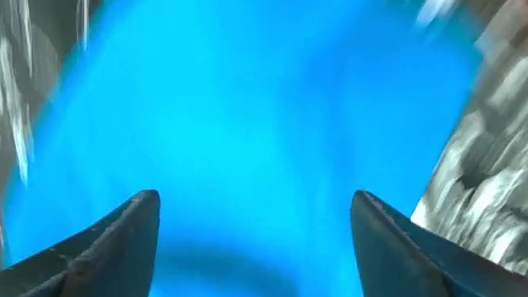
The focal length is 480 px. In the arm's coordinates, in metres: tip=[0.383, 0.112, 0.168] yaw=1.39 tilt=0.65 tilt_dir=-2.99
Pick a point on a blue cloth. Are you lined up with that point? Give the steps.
Blue cloth: at (250, 82)
Where the gripper would land if lowered vertically: (315, 109)
Error right in the picture: about -0.041 m
Error up in the picture: about 0.015 m
Picture right, in the arm's axes = (cos(yaw), sin(yaw)) = (cos(1.39), sin(1.39)) = (0.180, 0.984)
Picture up, in the arm's axes = (-sin(yaw), cos(yaw)) = (-0.984, 0.180)
Move = error right * picture right + error up * picture up = -0.041 * (0.180, 0.984) + 0.015 * (-0.984, 0.180) = (-0.022, -0.038) m
New position = tip + move = (0.383, 0.112) + (-0.022, -0.038) = (0.361, 0.074) m
Distance to move = sqrt((-0.022)^2 + (-0.038)^2) = 0.044 m
Lined up (within 0.02 m)? 0.044 >= 0.02, so no
